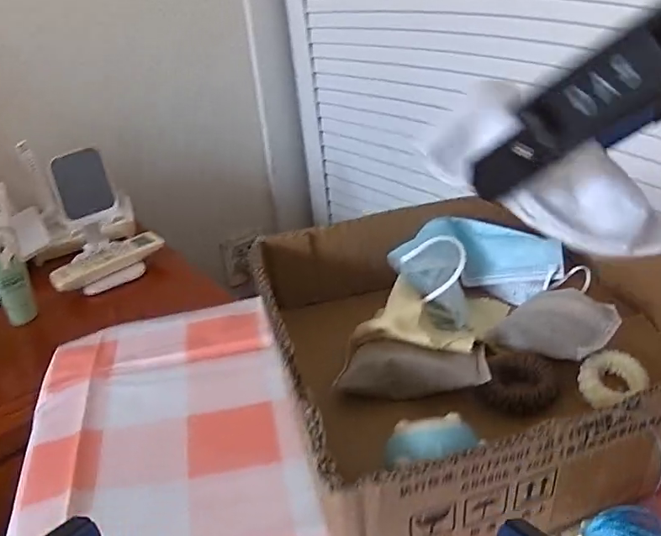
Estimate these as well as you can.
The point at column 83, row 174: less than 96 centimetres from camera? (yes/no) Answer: yes
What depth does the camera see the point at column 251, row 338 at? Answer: The depth is 0.453 metres.
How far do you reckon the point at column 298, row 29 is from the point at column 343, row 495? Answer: approx 0.890 metres
